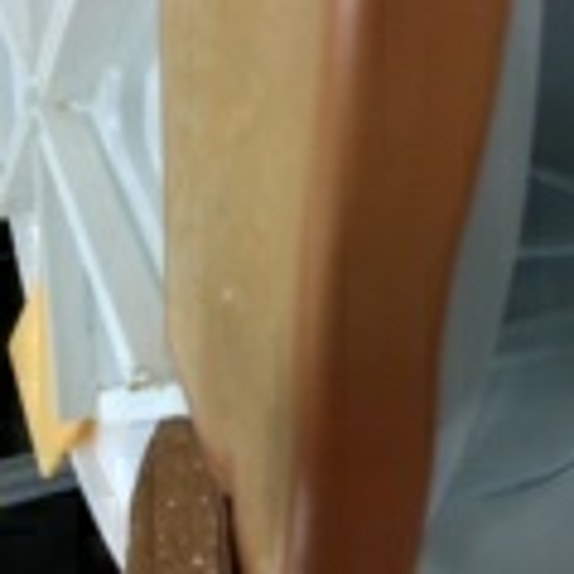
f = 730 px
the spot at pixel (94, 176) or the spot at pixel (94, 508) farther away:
the spot at pixel (94, 508)
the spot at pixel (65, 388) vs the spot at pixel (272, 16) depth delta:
15.0 cm
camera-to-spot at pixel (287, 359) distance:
6.6 cm
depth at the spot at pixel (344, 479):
5.4 cm
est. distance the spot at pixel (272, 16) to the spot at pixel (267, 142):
1.0 cm
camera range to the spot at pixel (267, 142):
6.7 cm
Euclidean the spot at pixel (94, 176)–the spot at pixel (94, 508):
12.5 cm
